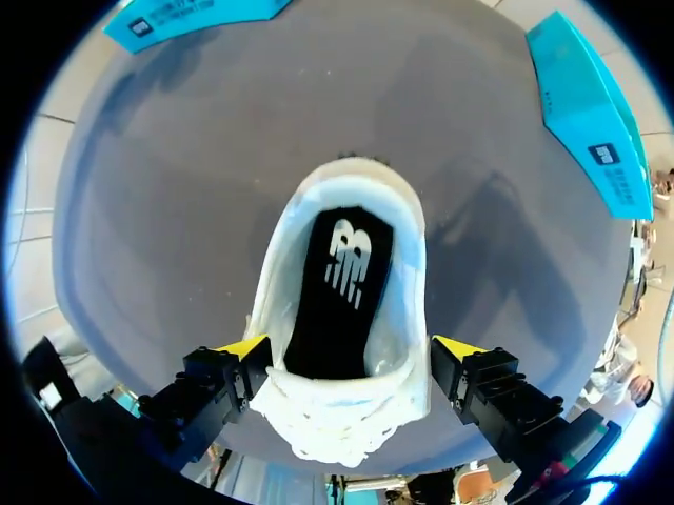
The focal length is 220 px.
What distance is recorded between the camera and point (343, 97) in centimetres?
17.1

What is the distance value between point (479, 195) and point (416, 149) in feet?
0.264

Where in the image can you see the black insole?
[337,289]

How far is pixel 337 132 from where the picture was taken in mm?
176

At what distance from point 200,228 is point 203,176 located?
5.2 cm

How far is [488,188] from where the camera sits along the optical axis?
0.194 m

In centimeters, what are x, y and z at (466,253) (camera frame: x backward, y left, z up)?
(-20.2, -11.5, 0.6)

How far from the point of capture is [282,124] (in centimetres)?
17.1

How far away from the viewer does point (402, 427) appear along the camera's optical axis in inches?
9.14

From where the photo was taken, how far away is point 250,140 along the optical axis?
0.560 ft

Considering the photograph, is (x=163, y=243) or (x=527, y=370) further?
(x=527, y=370)

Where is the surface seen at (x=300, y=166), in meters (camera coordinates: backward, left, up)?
(-0.179, 0.045, 0.081)

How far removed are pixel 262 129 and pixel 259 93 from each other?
0.157 feet

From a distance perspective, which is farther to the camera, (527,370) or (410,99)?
(527,370)

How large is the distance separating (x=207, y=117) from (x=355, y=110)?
0.155 metres

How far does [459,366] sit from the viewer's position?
74 millimetres

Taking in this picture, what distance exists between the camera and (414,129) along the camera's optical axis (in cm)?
18.1
